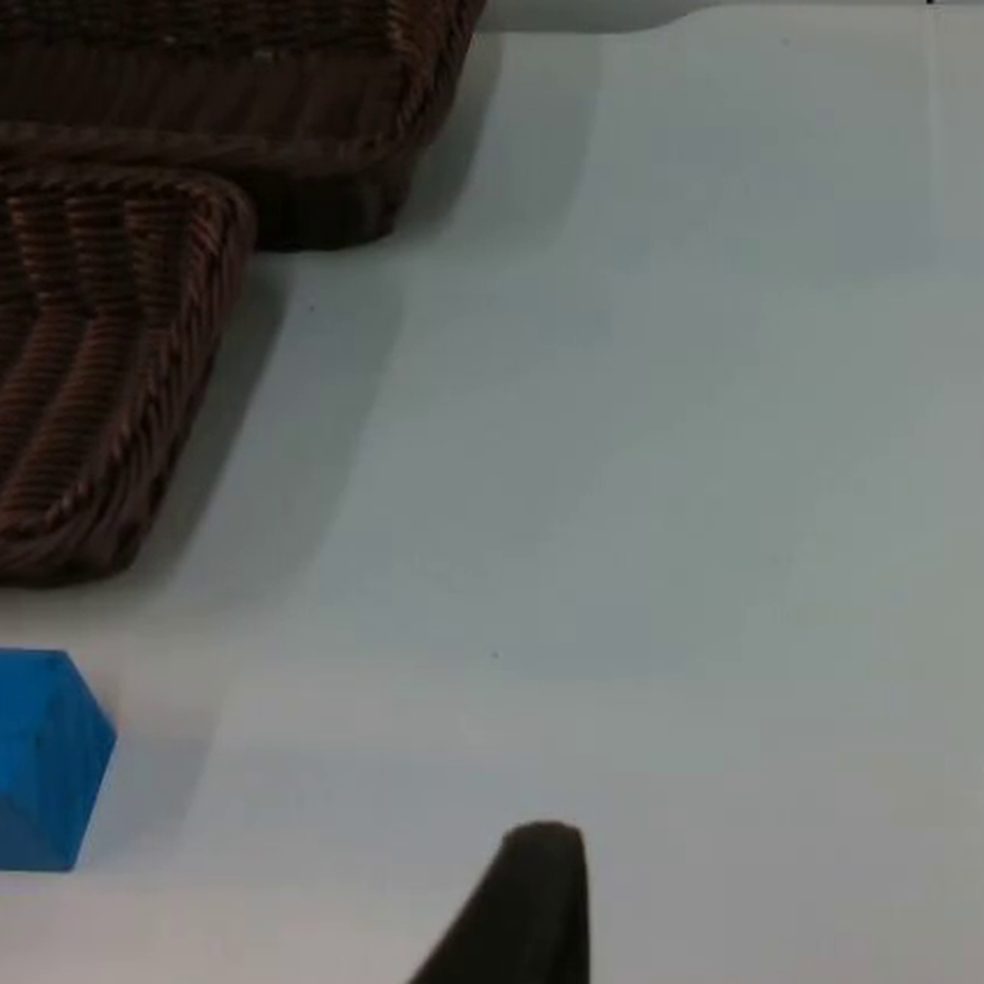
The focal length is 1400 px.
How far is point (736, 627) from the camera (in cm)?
47.9
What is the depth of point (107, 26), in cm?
70.1
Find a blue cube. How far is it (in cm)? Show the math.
Pixel: (12, 736)
Endpoints: (13, 651), (13, 869)
Apparent size = 869 - 651 = 218 px
Actual size ≈ 6.6 cm
Depth = focal length × actual size / apparent size = 1400 × 6.6 / 218 = 42.4 cm
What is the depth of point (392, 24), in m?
0.681
